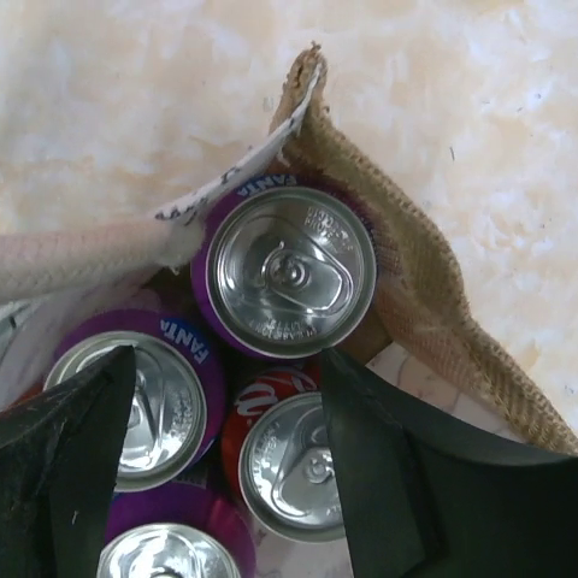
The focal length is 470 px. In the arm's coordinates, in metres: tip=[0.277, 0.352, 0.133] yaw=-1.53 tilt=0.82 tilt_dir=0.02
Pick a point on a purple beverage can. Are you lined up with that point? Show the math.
Purple beverage can: at (283, 270)
Spot straight below the gripper: (227, 351)
Offset right in the picture: about 0.017 m
Offset up in the picture: about 0.027 m
Picture right, in the arm's axes = (cos(yaw), sin(yaw)) = (cos(-1.53), sin(-1.53)) = (0.041, -0.999)
Picture up, in the arm's axes = (-sin(yaw), cos(yaw)) = (0.999, 0.041)
Move = offset right * picture right + offset up * picture up = 0.017 * (0.041, -0.999) + 0.027 * (0.999, 0.041) = (0.028, -0.016) m
Goal = tip + move = (0.277, 0.352) + (0.028, -0.016) = (0.305, 0.336) m
Length of the move = sqrt(0.028^2 + (-0.016)^2) = 0.032 m
Lined up (within 0.02 m)? 0.032 >= 0.02, so no
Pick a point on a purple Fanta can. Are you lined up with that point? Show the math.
Purple Fanta can: at (182, 526)
Spot straight below the gripper: (227, 351)
Offset right in the picture: about -0.015 m
Offset up in the picture: about -0.058 m
Picture right, in the arm's axes = (cos(yaw), sin(yaw)) = (cos(-1.53), sin(-1.53)) = (0.041, -0.999)
Picture up, in the arm's axes = (-sin(yaw), cos(yaw)) = (0.999, 0.041)
Move = offset right * picture right + offset up * picture up = -0.015 * (0.041, -0.999) + (-0.058) * (0.999, 0.041) = (-0.059, 0.013) m
Goal = tip + move = (0.277, 0.352) + (-0.059, 0.013) = (0.218, 0.365) m
Length of the move = sqrt((-0.059)^2 + 0.013^2) = 0.060 m
Lined up (within 0.02 m)? 0.060 >= 0.02, so no
